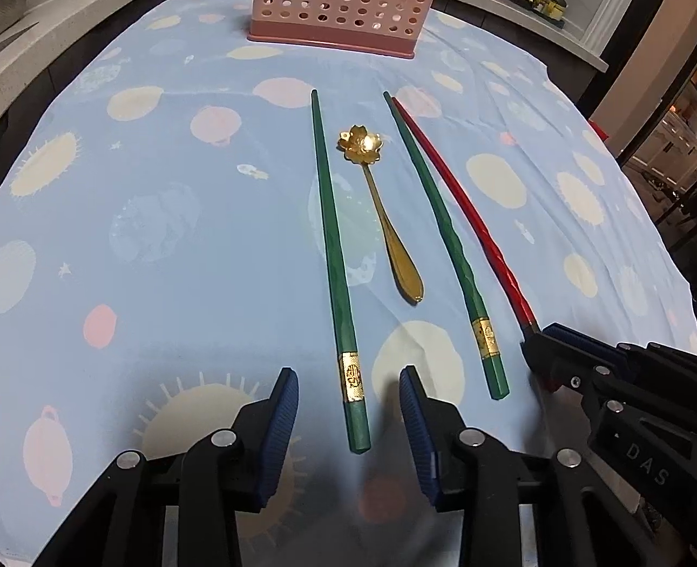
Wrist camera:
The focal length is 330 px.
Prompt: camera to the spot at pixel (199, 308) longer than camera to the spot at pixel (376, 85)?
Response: no

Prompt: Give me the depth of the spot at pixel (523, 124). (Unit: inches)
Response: 11.1

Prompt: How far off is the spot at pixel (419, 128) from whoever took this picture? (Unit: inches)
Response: 8.8

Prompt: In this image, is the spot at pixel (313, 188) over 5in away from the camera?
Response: yes

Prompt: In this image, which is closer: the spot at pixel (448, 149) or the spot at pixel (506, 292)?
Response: spot at pixel (506, 292)

